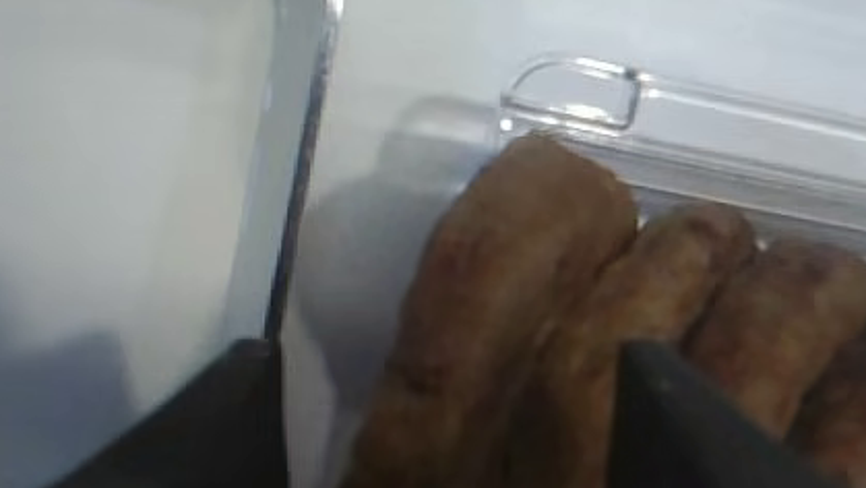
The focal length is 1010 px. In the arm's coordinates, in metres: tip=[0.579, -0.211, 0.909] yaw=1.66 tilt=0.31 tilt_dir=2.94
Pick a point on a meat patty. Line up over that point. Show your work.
Meat patty: pixel (784, 317)
Going straight down, the gripper lands at: (452, 415)
Offset right in the image ≈ 0.054 m
Offset up in the image ≈ 0.006 m
Image right, in the arm's axes = (cos(yaw), sin(yaw)) = (cos(1.66), sin(1.66)) = (-0.089, 0.996)
Image up, in the arm's axes = (-sin(yaw), cos(yaw)) = (-0.996, -0.089)
Move = offset right × image right + offset up × image up = 0.054 × (-0.089, 0.996) + 0.006 × (-0.996, -0.089) = (-0.011, 0.053) m
New position = tip + move = (0.579, -0.211) + (-0.011, 0.053) = (0.568, -0.158) m
Length of the move = √((-0.011)² + 0.053²) = 0.054 m
Lined up before moving (within 0.02 m)? 0.054 ≥ 0.02, so no
